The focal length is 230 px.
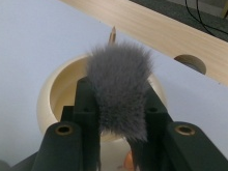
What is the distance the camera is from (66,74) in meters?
0.188

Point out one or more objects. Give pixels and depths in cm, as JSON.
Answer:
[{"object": "brush", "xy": [120, 85], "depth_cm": 8.5}, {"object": "cream ringed holder", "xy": [60, 97], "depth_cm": 18.8}]

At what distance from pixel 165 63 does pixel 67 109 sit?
0.252 meters

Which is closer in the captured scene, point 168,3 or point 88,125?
point 88,125

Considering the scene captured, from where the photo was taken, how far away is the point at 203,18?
148.9cm

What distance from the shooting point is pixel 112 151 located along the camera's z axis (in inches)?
5.96

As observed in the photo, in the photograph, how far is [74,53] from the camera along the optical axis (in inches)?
12.98

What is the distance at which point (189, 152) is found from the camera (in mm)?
63

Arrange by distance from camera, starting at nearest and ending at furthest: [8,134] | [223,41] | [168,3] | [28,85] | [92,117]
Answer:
[92,117] → [8,134] → [28,85] → [223,41] → [168,3]

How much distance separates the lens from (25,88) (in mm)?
291

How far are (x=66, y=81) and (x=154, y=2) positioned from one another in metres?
1.489

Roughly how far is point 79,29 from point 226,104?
235 mm

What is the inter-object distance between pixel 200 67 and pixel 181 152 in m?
0.309

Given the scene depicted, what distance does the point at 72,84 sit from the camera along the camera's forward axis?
195 mm

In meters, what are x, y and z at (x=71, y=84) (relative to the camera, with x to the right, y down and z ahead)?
(-0.038, -0.001, 0.194)

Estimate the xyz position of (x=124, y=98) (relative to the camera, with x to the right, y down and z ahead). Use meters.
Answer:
(0.004, 0.005, 0.082)

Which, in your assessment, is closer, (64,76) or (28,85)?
(64,76)

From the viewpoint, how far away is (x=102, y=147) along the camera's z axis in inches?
5.90
